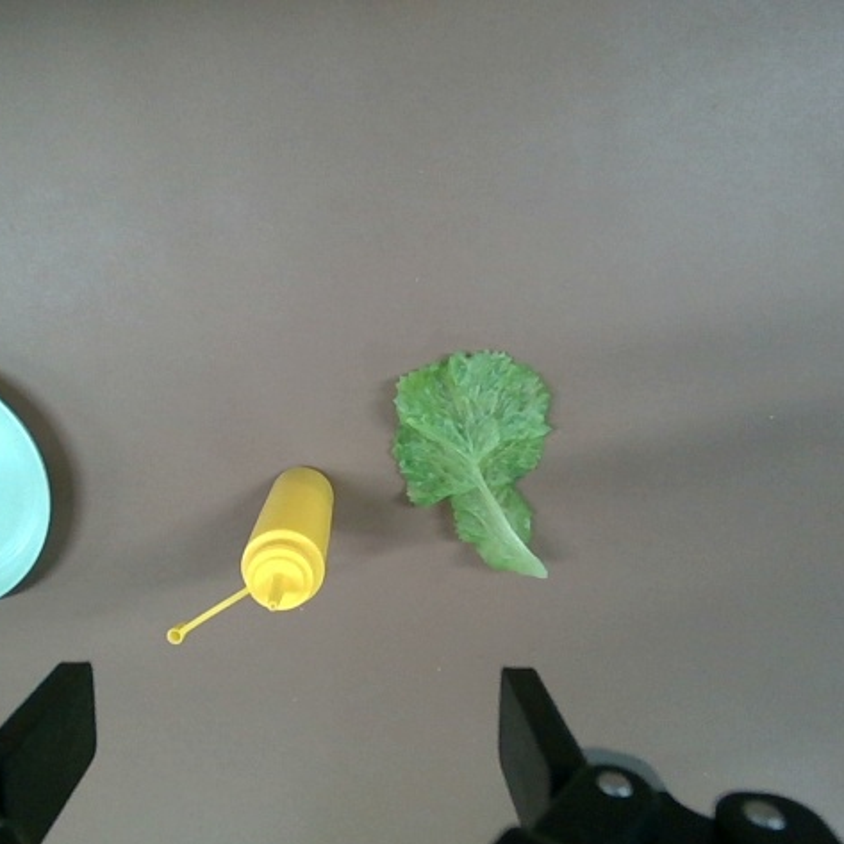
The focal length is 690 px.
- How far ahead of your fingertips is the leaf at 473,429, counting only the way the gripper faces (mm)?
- Around 330mm
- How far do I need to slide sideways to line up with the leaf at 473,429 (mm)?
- 102mm right
